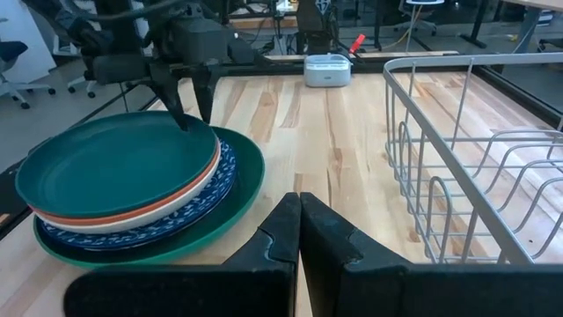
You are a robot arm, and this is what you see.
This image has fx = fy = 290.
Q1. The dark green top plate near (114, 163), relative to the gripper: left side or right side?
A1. left

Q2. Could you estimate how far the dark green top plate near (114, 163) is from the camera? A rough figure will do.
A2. 330 mm

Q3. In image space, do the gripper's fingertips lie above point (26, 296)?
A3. yes

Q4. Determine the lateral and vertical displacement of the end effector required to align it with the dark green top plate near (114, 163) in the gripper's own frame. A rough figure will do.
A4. 204 mm left / 68 mm down

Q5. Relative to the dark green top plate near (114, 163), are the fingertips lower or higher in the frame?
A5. lower

